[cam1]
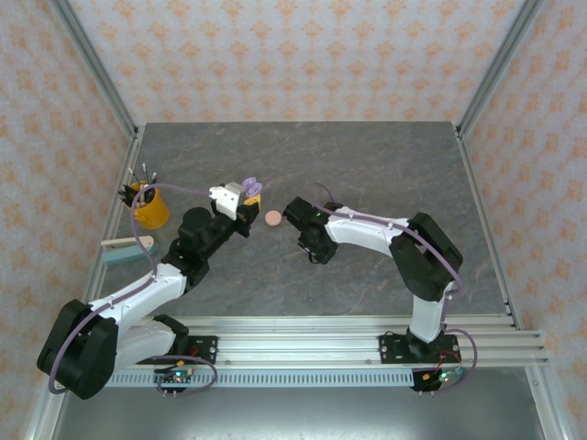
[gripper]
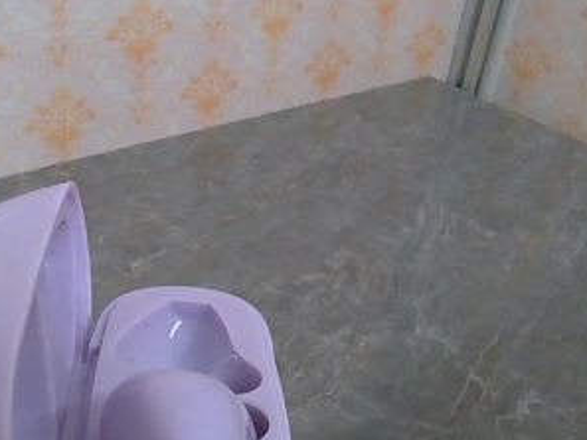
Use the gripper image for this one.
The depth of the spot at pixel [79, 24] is 56.8cm.
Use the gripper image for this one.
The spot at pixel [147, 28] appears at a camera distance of 61.0cm.
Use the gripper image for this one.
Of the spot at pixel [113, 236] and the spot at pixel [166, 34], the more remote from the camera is the spot at pixel [166, 34].
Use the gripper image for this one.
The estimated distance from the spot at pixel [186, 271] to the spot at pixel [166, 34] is 22.2cm.
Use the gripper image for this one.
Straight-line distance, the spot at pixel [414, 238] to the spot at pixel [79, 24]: 29.2cm.
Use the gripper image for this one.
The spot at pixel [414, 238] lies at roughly 58.0cm from the camera.
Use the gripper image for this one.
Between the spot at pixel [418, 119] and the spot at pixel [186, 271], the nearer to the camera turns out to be the spot at pixel [186, 271].
